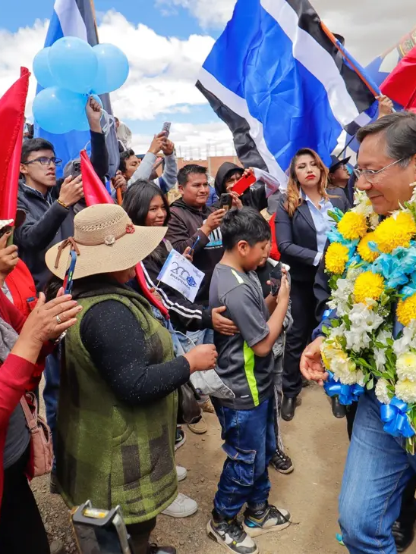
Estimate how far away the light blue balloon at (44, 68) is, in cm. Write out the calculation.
Edge pixels: (40, 50), (47, 87)
True size ~ 34.9 cm
Size in pixels = sqrt((47 - 40)**2 + (87 - 50)**2) = 38 px
Focal length ~ 470 px
Depth = focal length * true size / size in pixels = 470 * 34.9 / 38 = 431.7 cm
